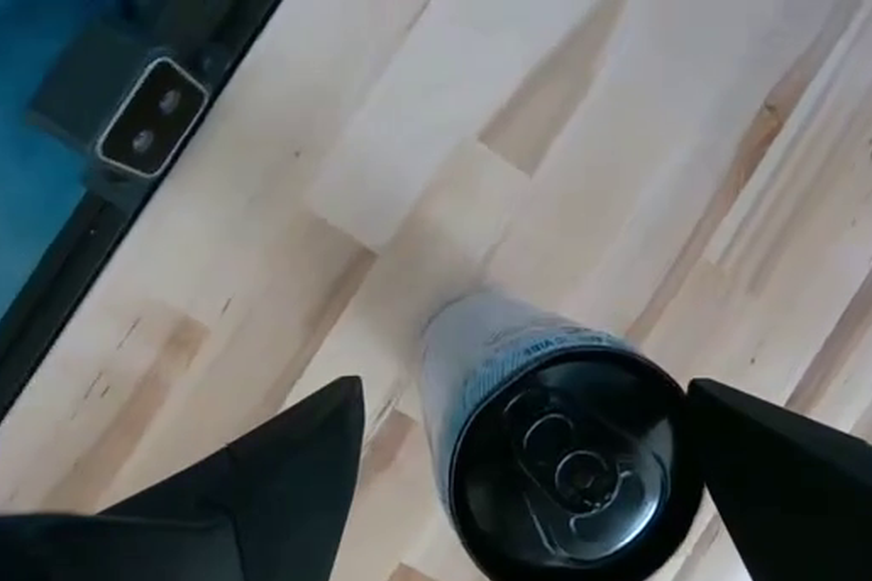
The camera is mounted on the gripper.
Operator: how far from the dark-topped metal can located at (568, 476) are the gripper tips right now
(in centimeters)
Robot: 1.6
